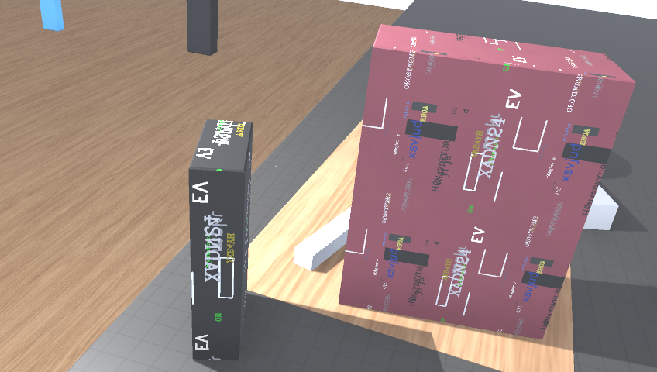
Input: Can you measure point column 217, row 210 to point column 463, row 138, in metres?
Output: 0.131 metres
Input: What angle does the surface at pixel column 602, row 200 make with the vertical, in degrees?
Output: 90 degrees
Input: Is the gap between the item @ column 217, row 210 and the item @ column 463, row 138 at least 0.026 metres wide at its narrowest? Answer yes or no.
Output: Yes
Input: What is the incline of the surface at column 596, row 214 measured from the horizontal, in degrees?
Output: 90 degrees
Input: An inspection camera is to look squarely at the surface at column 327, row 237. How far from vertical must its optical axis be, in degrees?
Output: 0 degrees
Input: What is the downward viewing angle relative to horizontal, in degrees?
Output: 28 degrees
